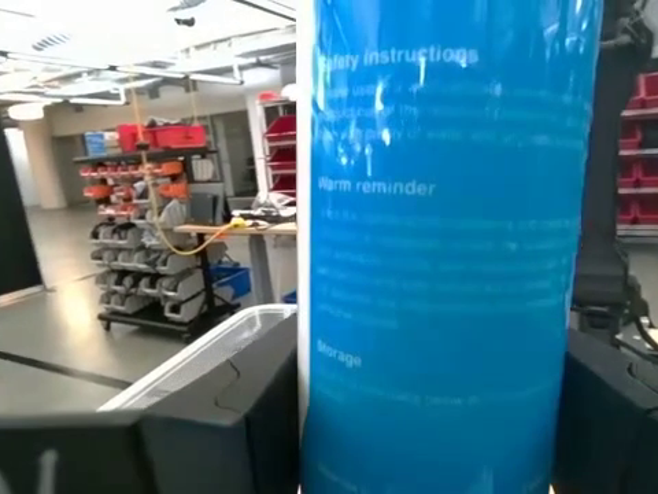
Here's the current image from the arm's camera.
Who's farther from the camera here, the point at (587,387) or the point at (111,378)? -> Looks like the point at (111,378).
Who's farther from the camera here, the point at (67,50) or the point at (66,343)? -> Looks like the point at (67,50).
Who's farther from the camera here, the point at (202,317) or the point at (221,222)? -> Looks like the point at (202,317).
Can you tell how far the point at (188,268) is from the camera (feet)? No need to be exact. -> Approximately 10 feet.
